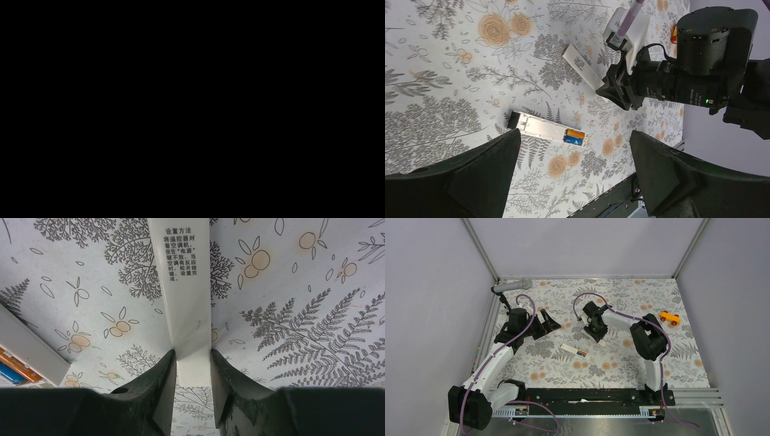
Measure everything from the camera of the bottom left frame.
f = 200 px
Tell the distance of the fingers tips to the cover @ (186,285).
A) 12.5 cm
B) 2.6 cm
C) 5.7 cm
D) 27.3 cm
C
